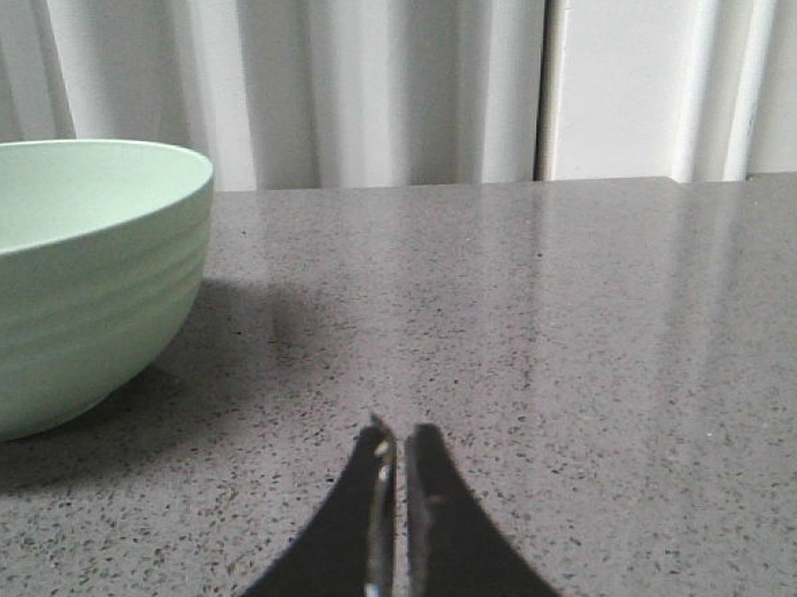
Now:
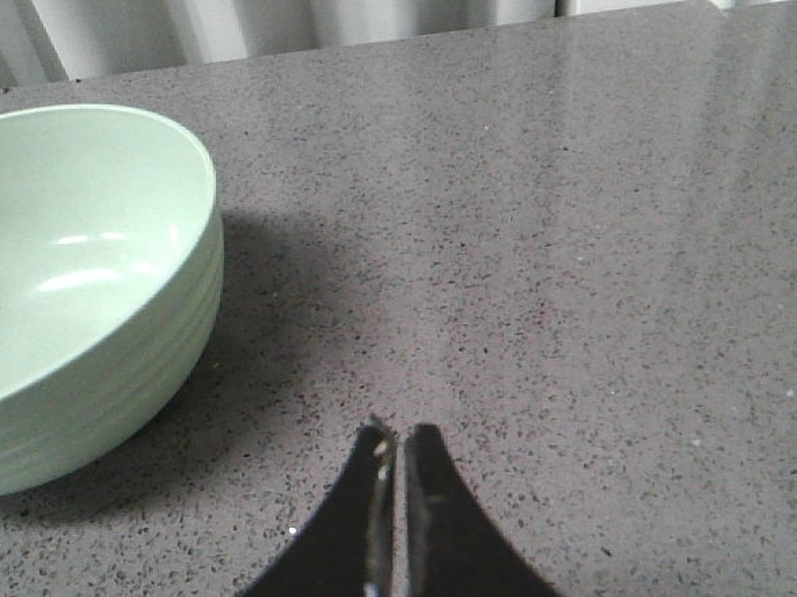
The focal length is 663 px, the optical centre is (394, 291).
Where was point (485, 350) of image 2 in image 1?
[455, 382]
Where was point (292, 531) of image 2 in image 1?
[231, 512]
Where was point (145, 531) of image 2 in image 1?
[68, 505]
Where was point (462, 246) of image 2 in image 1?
[438, 310]
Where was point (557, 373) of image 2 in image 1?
[527, 401]
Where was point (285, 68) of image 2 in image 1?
[288, 197]
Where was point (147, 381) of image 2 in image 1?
[109, 321]
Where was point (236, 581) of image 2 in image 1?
[159, 551]
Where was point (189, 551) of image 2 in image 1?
[112, 524]
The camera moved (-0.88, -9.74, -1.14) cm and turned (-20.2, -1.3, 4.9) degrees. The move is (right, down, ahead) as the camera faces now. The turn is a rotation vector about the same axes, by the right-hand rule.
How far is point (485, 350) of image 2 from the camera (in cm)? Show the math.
Same point in image 1: (455, 382)
Lens distortion: small
With the camera's turn undone = (455, 382) rotated by (20.2, 1.3, -4.9) degrees = (469, 139)
Shift in y = 139 - 350 = -211 px
Pixels from centre = 139 - 291 = -152 px
Depth = (focal length * move down - pixels from centre * move ahead) / shift = (663 * (-9.74) - (-152) * (-1.14)) / (-211) = (-6457.62 - 173.28) / (-211) = -6630.9 / (-211) = 31.4 cm
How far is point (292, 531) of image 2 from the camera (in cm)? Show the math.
Same point in image 1: (231, 512)
Lens distortion: small
With the camera's turn undone = (231, 512) rotated by (20.2, 1.3, -4.9) degrees = (264, 282)
Shift in y = 282 - 531 = -249 px
Pixels from centre = 282 - 291 = -9 px
Depth = (focal length * move down - pixels from centre * move ahead) / shift = (663 * (-9.74) - (-9) * (-1.14)) / (-249) = (-6457.62 - 10.26) / (-249) = -6467.88 / (-249) = 26.0 cm
